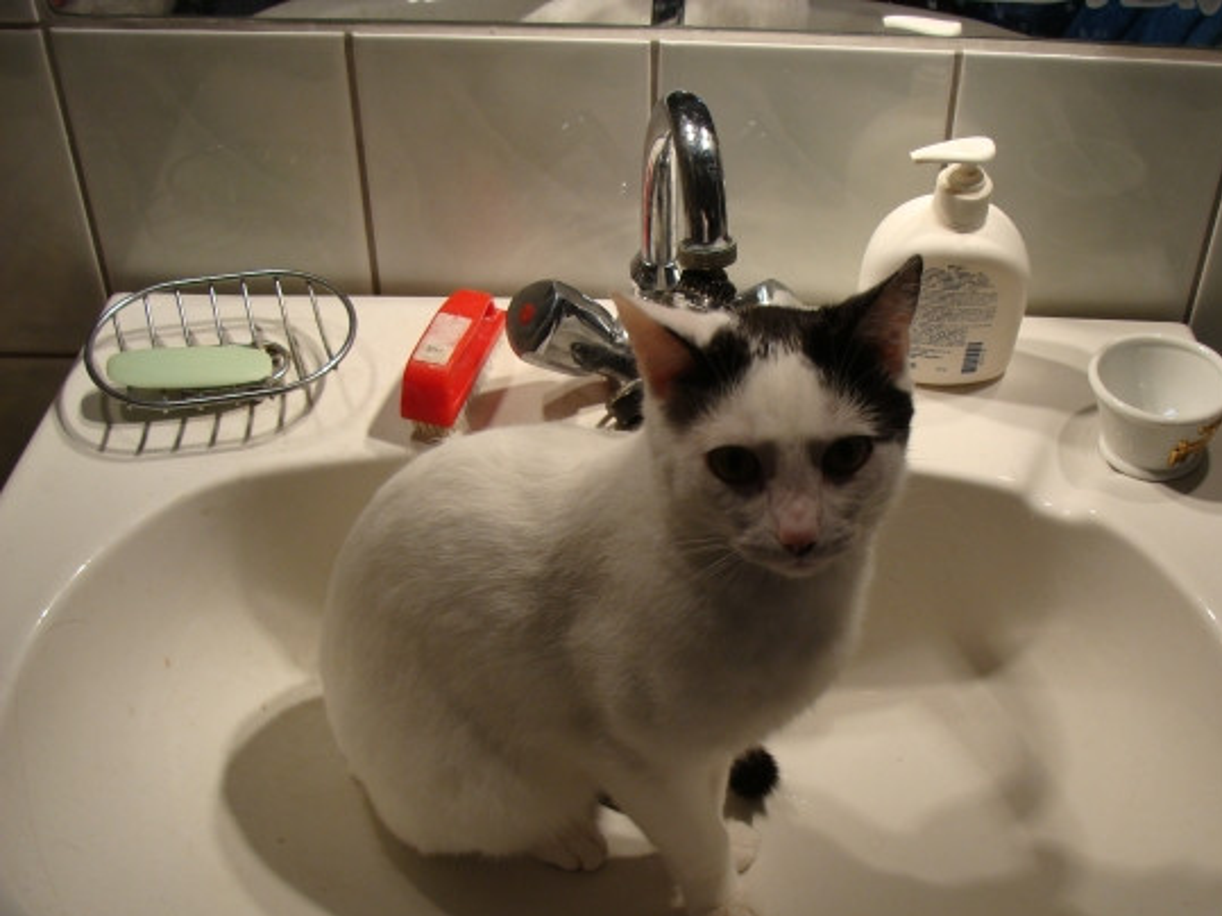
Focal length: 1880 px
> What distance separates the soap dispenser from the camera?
95.4 centimeters
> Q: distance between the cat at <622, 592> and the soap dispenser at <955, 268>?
26.7 centimeters
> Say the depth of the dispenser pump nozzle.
93.7 centimeters
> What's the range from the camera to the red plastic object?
94.5 centimeters
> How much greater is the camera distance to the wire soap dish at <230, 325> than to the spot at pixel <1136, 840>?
14.2 centimeters
